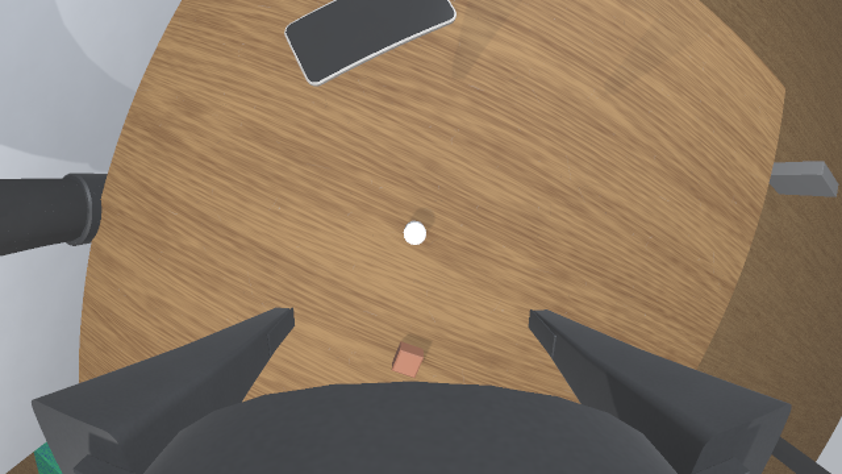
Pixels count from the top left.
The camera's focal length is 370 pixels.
| finger alignment to the cap (millimeters; positive means right and down) | 3, -9 |
| finger alignment to the block (millimeters; positive means right and down) | -5, 109 |
| remaining gripper advance to the phone (millimeters) | 203 |
